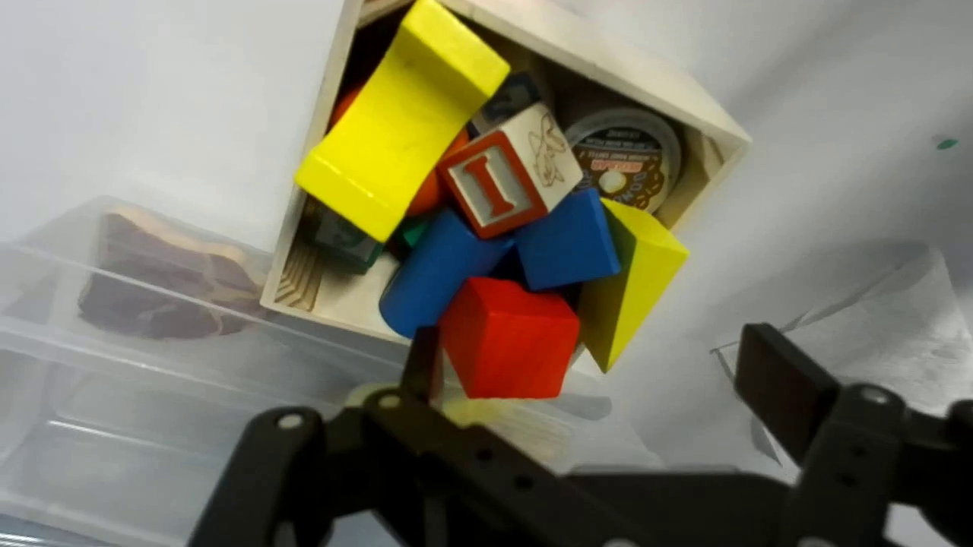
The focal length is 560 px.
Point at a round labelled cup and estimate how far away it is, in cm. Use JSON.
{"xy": [630, 156], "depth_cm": 19.2}
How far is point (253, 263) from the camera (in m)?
0.27
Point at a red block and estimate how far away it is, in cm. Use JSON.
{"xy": [510, 338], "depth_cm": 19.0}
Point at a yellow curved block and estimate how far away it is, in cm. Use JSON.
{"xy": [402, 114], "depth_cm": 16.0}
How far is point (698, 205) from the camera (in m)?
0.20
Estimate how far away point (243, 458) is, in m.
0.10
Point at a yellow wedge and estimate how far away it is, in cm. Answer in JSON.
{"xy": [642, 273], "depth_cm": 18.3}
